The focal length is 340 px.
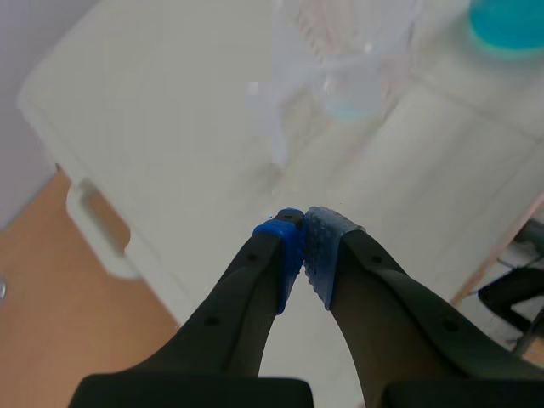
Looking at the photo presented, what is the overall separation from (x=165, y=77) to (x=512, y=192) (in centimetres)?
32.3

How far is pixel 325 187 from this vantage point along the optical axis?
253 millimetres

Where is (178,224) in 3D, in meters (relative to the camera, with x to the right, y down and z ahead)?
(-0.081, 0.012, 0.280)

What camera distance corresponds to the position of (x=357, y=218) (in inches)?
9.38

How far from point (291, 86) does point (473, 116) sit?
0.145 m

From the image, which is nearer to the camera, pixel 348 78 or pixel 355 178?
pixel 355 178

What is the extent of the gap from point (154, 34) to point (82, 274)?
1.372ft

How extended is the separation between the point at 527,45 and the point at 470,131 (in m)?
0.078

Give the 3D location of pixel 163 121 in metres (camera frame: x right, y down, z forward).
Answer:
(-0.108, -0.086, 0.324)

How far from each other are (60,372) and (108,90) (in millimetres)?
454

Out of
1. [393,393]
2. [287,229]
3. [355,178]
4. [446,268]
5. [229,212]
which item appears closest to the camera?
[393,393]

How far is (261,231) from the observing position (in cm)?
10.1

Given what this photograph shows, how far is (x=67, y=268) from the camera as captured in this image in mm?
589

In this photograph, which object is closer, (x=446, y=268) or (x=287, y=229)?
(x=287, y=229)

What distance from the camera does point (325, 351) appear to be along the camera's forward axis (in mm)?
215

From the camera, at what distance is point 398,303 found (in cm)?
6.9

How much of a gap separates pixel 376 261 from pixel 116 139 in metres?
0.322

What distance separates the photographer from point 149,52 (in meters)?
0.364

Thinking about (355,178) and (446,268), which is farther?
(355,178)

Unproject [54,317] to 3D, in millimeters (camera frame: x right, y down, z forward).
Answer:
(-377, 183, 566)

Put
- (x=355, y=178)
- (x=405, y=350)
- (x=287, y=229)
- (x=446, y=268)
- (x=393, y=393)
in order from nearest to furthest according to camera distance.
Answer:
(x=393, y=393)
(x=405, y=350)
(x=287, y=229)
(x=446, y=268)
(x=355, y=178)

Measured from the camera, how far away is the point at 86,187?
33.1 centimetres

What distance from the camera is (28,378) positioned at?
544 millimetres
